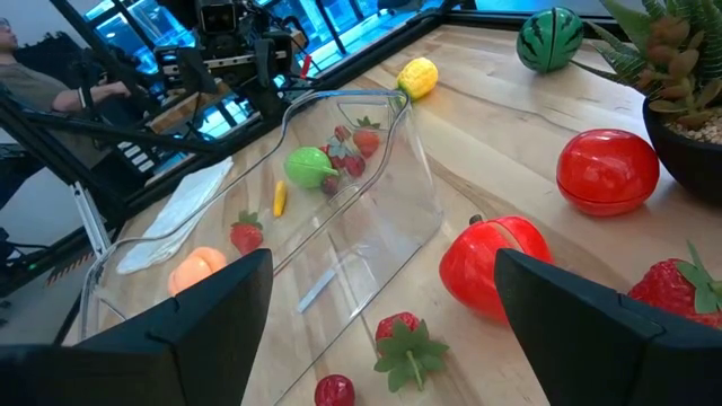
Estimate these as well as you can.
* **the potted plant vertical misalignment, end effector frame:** Up 6 centimetres.
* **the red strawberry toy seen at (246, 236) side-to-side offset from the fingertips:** Left 13 centimetres.
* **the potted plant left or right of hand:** Right.
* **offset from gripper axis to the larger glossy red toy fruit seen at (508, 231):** Right 7 centimetres, down 3 centimetres.
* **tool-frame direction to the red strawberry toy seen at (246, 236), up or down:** Down.
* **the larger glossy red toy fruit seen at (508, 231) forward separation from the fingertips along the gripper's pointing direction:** 9 centimetres.
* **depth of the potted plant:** 18 centimetres.
